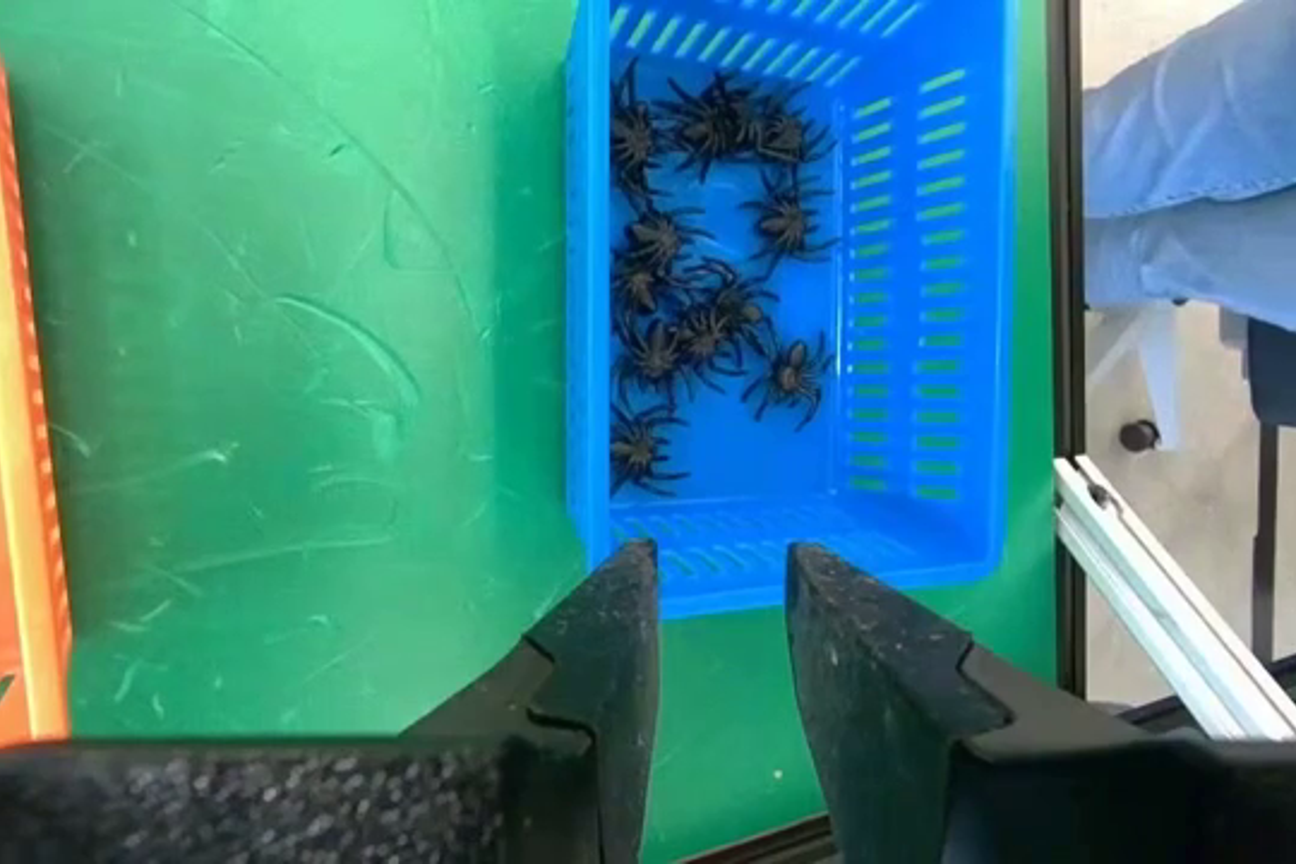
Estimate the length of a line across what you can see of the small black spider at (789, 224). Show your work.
True size ~ 2.3 cm
Opposite edges: (782, 180), (795, 258)
Size in pixels = sqrt((795 - 782)**2 + (258 - 180)**2) = 79 px
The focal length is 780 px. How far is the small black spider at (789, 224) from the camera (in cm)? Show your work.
Distance from the camera = focal length * true size / size in pixels = 780 * 2.3 / 79 = 22.7 cm
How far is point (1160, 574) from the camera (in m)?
0.273
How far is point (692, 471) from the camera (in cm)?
22.5
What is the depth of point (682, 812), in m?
0.239
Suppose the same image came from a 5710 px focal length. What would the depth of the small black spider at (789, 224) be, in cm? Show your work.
Distance from the camera = focal length * true size / size in pixels = 5710 * 2.3 / 79 = 166.2 cm
